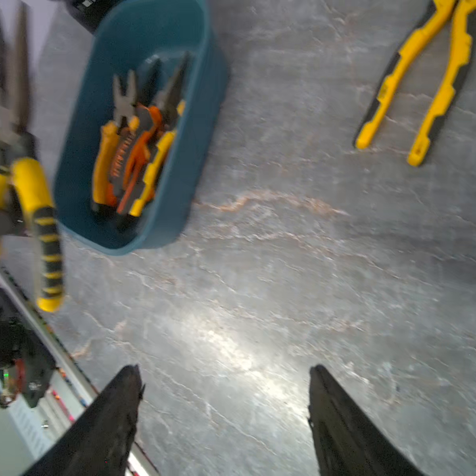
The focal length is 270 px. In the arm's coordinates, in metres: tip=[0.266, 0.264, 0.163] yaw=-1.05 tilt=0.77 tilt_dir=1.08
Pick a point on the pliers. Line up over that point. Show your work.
Pliers: pixel (449, 85)
Spot straight below the gripper: (301, 324)
Offset right in the image ≈ 0.112 m
Offset up in the image ≈ 0.164 m
Image right, in the arm's axes = (cos(yaw), sin(yaw)) = (cos(-1.05), sin(-1.05)) = (0.498, -0.867)
Image up, in the arm's axes = (-sin(yaw), cos(yaw)) = (0.867, 0.498)
Move = offset right * image right + offset up * image up = 0.112 * (0.498, -0.867) + 0.164 * (0.867, 0.498) = (0.198, -0.015) m
New position = tip + move = (0.266, 0.264) + (0.198, -0.015) = (0.464, 0.249) m
Distance to move = sqrt(0.198^2 + (-0.015)^2) = 0.199 m
Lined up before moving (within 0.02 m)? 0.199 >= 0.02, so no
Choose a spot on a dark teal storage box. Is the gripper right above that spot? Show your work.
Dark teal storage box: pixel (148, 30)
Spot straight below the gripper: (301, 324)
Offset right in the image ≈ -0.154 m
Offset up in the image ≈ 0.300 m
Image right, in the arm's axes = (cos(yaw), sin(yaw)) = (cos(-1.05), sin(-1.05)) = (0.498, -0.867)
Image up, in the arm's axes = (-sin(yaw), cos(yaw)) = (0.867, 0.498)
Move = offset right * image right + offset up * image up = -0.154 * (0.498, -0.867) + 0.300 * (0.867, 0.498) = (0.183, 0.283) m
New position = tip + move = (0.266, 0.264) + (0.183, 0.283) = (0.449, 0.547) m
Distance to move = sqrt(0.183^2 + 0.283^2) = 0.337 m
Lined up (within 0.02 m)? 0.337 >= 0.02, so no
